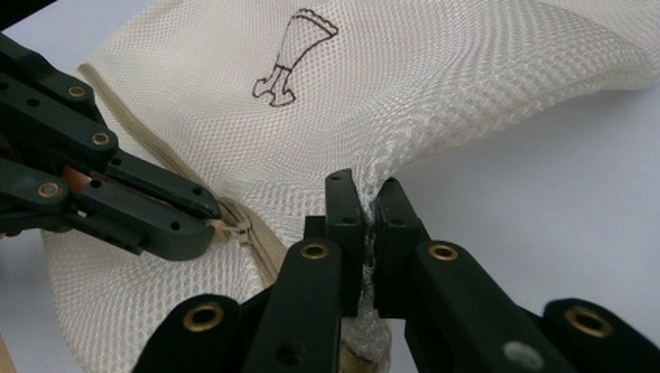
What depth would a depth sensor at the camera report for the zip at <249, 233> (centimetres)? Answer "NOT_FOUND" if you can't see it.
12.7 cm.
